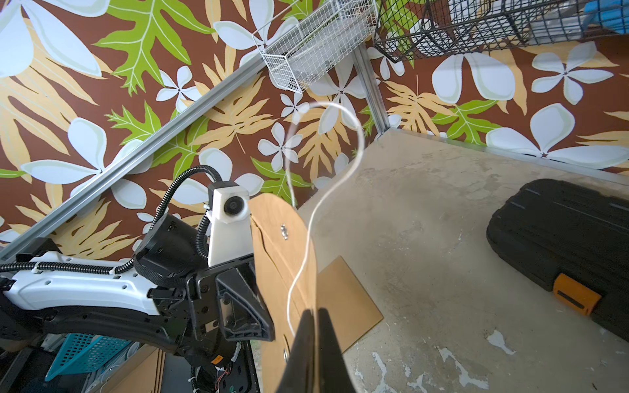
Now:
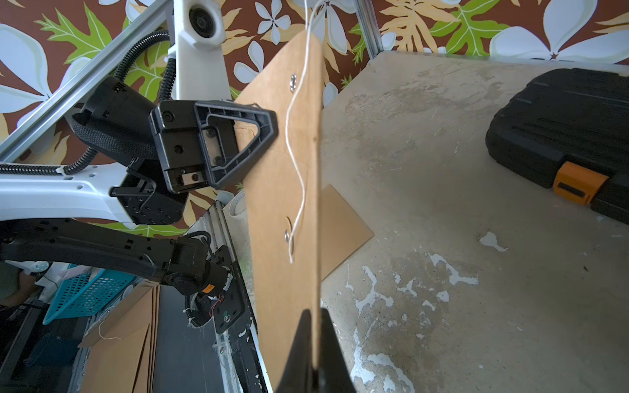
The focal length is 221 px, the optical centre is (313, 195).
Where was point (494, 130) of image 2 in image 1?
[493, 229]
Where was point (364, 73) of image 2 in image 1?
[372, 147]
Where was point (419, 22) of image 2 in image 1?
[421, 111]
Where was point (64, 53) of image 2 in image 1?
[121, 137]
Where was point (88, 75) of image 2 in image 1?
[138, 153]
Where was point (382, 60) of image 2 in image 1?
[389, 137]
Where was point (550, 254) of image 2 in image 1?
[558, 365]
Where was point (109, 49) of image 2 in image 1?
[158, 134]
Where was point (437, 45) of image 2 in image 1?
[439, 130]
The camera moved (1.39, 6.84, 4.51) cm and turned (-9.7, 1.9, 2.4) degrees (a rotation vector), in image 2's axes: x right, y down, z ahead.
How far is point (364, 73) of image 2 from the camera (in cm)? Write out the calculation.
Same point in image 1: (372, 147)
Lens distortion: small, but non-square pixels can throw off triangulation
Estimated depth ≈ 71.8 cm
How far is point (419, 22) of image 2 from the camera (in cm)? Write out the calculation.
Same point in image 1: (421, 111)
Lens distortion: small, but non-square pixels can throw off triangulation
Estimated depth ≈ 59.6 cm
